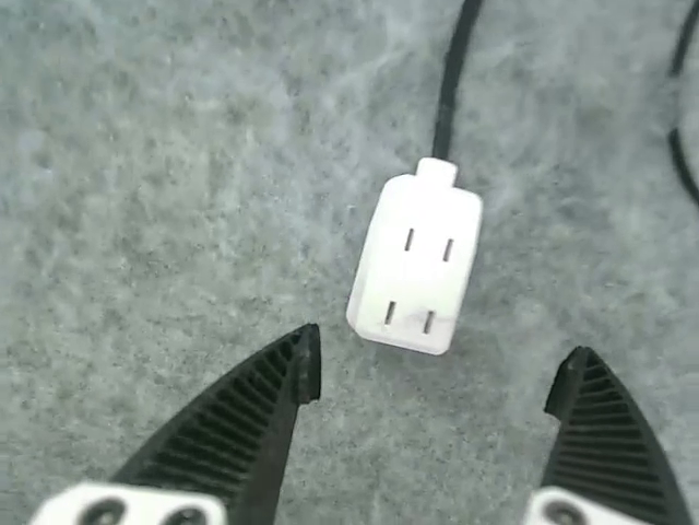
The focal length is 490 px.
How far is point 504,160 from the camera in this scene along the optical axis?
0.162m

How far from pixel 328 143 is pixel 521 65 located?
0.219 ft

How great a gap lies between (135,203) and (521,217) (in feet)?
0.402

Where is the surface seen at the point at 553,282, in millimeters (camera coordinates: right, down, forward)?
(67, 7, 172)

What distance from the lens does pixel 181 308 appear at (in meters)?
0.155

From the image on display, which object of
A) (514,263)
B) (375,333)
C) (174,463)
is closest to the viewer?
(174,463)

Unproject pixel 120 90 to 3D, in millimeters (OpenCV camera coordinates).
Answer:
(-69, -49, 142)

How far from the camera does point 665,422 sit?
18.8 cm

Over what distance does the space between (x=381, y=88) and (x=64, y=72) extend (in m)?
0.091

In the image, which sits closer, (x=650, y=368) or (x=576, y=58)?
(x=576, y=58)

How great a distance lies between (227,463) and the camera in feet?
0.277

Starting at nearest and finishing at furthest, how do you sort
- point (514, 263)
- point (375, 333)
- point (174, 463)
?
point (174, 463)
point (375, 333)
point (514, 263)

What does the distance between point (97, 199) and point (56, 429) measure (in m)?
0.075

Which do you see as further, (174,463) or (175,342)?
(175,342)

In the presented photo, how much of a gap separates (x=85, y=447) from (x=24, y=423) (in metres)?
0.020

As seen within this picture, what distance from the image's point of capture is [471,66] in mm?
155

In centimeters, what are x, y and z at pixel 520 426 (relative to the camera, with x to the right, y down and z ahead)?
(5.8, 5.9, 18.0)

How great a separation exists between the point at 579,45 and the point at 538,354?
0.342 feet

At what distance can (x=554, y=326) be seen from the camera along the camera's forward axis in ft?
0.574

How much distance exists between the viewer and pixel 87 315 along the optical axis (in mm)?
151

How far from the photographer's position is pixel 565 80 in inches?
6.31

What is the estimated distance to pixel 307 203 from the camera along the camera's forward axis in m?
0.155

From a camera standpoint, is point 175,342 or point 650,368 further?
point 650,368
